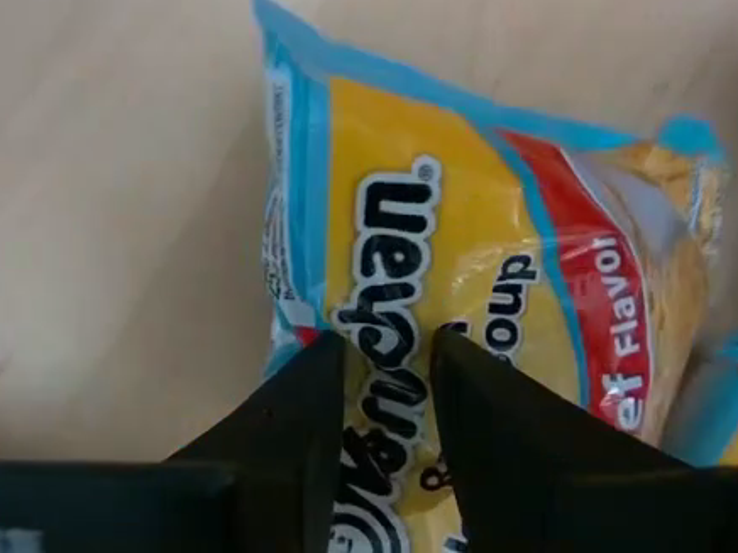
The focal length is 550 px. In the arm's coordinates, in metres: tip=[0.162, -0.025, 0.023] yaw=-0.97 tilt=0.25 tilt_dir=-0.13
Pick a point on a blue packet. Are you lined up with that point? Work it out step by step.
Blue packet: pixel (500, 266)
Going straight down, the gripper lands at: (385, 350)
Error right in the image ≈ 0.020 m
Error up in the image ≈ 0.018 m
Image right, in the arm's axes = (cos(yaw), sin(yaw)) = (cos(-0.97), sin(-0.97)) = (0.565, -0.825)
Image up, in the arm's axes = (-sin(yaw), cos(yaw)) = (0.825, 0.565)
Move = error right × image right + error up × image up = 0.020 × (0.565, -0.825) + 0.018 × (0.825, 0.565) = (0.026, -0.006) m
Target = tip + move = (0.162, -0.025) + (0.026, -0.006) = (0.188, -0.031) m
Distance to move = √(0.026² + (-0.006)²) = 0.027 m
Lined up (within 0.02 m)? 0.027 ≥ 0.02, so no
